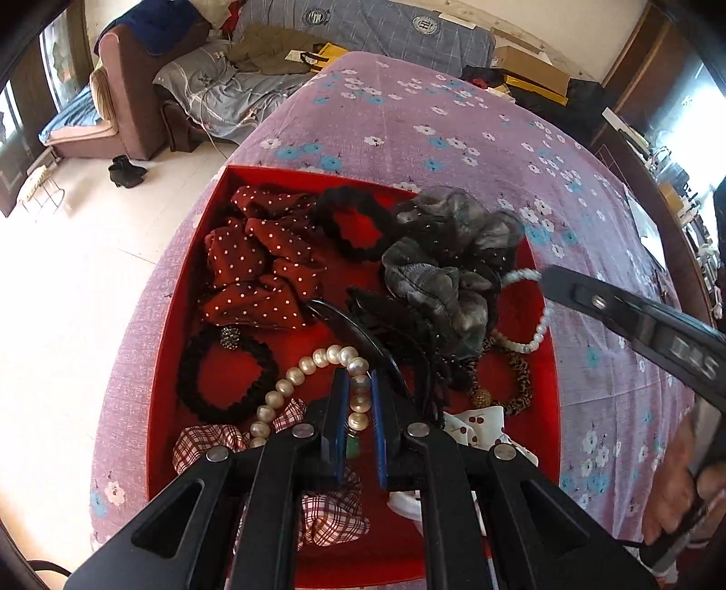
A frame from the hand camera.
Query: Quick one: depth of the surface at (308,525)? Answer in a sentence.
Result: In camera coordinates, the surface at (308,525) has a depth of 3.6 in.
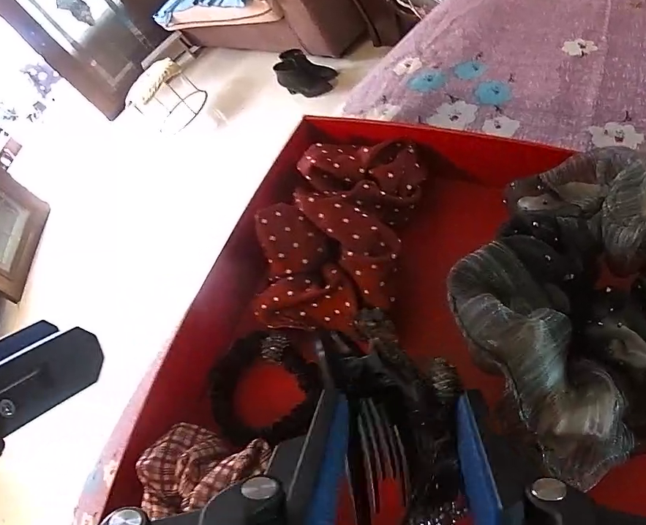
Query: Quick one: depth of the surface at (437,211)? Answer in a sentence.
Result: In camera coordinates, the surface at (437,211) has a depth of 7.6 in.
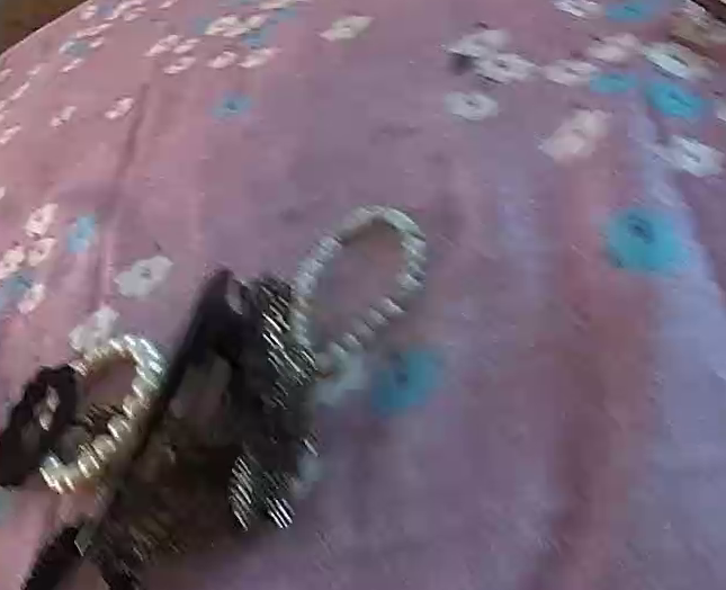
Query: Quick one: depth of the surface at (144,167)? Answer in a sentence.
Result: In camera coordinates, the surface at (144,167) has a depth of 14.4 in.
